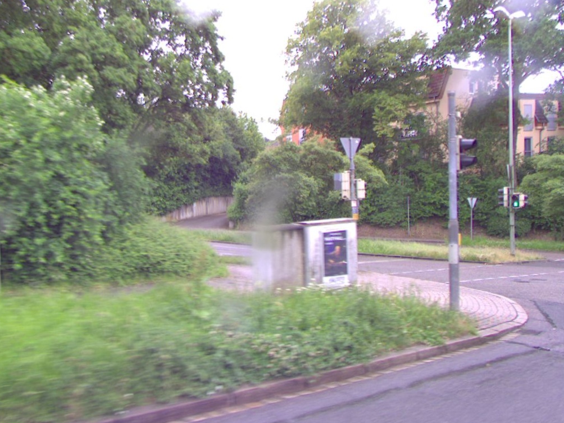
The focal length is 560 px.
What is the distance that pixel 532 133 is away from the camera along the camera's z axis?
5357 centimetres

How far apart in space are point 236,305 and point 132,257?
483cm

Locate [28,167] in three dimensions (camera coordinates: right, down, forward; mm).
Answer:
(-4438, -747, 9252)

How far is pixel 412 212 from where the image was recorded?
1752 inches

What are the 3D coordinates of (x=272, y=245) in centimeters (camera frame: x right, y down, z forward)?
(-15, 45, 781)

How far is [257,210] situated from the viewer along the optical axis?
45.0 metres

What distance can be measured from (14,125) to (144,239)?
3.50 meters

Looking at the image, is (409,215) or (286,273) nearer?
(286,273)

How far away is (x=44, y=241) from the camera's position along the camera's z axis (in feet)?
30.0

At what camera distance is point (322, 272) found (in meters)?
8.55

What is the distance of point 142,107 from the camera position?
80.8 ft

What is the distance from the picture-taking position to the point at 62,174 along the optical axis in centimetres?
971

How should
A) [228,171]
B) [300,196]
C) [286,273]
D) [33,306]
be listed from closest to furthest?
[33,306], [286,273], [300,196], [228,171]

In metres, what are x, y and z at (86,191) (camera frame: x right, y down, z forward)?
(-3.63, -0.36, 9.95)

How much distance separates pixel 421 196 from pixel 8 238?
1513 inches

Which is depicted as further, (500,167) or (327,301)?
(500,167)

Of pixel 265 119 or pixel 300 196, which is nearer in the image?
pixel 300 196

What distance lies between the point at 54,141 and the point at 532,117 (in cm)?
5104

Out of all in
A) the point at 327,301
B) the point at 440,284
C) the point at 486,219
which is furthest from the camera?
the point at 486,219

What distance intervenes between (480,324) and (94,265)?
6.64 meters

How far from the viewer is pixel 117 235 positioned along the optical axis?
11.4 metres

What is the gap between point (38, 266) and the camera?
9356 mm

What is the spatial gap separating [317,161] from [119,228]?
71.8ft
